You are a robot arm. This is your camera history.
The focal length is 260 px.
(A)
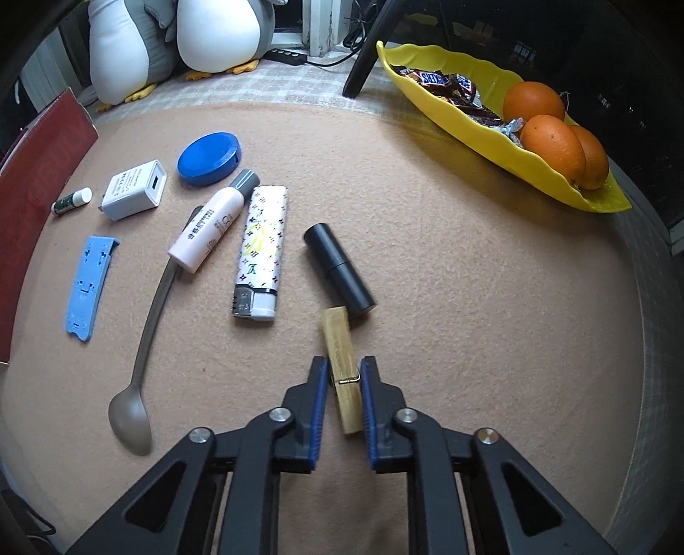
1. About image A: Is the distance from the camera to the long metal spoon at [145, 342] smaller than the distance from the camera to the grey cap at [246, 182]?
yes
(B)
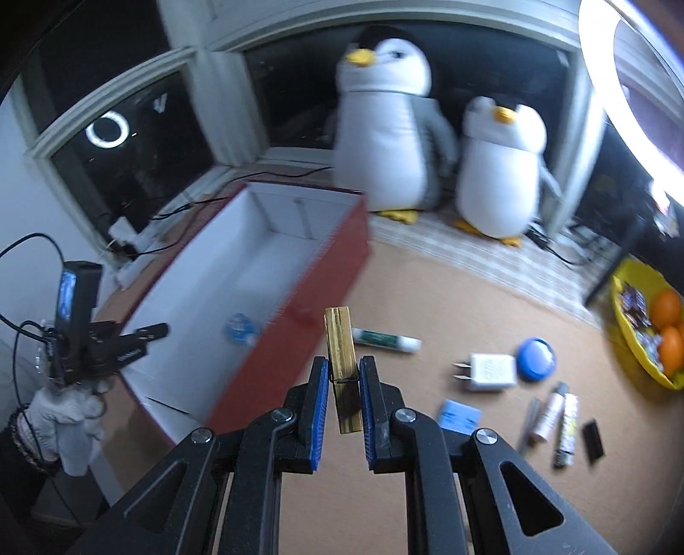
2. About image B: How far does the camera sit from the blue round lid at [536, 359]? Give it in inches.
approx. 9.1 inches
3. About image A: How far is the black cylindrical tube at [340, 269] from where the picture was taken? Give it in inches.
approx. 5.2 inches
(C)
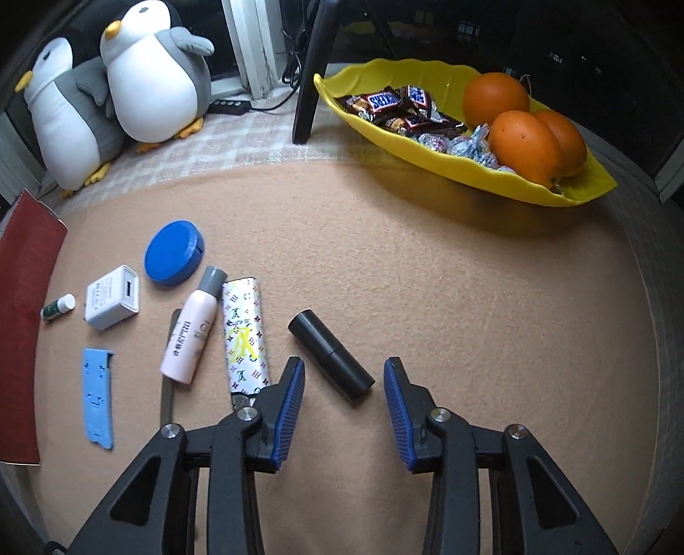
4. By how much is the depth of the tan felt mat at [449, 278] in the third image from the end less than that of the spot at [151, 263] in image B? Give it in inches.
11.8 inches
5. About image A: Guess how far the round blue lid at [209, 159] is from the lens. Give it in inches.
approx. 6.1 inches
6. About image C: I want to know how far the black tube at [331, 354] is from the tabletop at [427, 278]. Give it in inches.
approx. 3.1 inches
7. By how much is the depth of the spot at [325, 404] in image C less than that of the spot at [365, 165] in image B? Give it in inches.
8.3 inches
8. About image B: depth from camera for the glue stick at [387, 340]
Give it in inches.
approx. 10.9 inches
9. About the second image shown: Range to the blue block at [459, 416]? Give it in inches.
approx. 8.7 inches
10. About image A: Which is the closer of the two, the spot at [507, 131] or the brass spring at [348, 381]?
the brass spring at [348, 381]
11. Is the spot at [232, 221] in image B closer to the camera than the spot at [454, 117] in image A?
no
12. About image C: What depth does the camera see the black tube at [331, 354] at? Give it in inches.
approx. 5.1 inches
